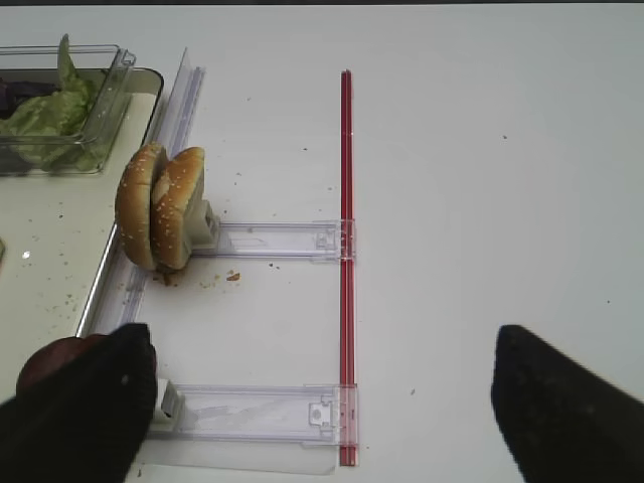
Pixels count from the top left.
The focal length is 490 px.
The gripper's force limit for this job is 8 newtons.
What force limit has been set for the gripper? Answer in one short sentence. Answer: The force limit is 8 newtons.
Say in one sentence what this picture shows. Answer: A pale work surface holds sesame-topped bun pieces, clear plastic strips and a thin red strip, with leafy greens in a clear container and two dark gripper fingers at the lower edges.
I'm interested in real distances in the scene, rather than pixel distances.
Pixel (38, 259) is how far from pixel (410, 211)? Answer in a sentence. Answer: I'd say 31.0 centimeters.
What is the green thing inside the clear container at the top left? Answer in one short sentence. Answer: It looks like leafy lettuce.
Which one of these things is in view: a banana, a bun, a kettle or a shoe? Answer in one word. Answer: Bun
